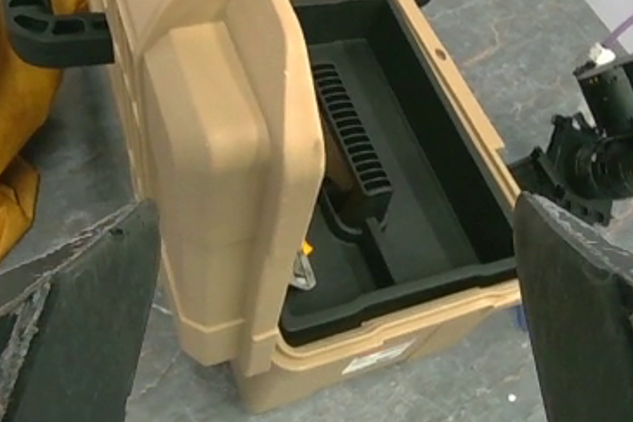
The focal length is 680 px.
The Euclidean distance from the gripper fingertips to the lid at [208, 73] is 91 mm.
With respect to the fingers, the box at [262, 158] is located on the left.
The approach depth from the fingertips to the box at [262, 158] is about 48 mm.
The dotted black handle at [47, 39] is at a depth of 330 mm.
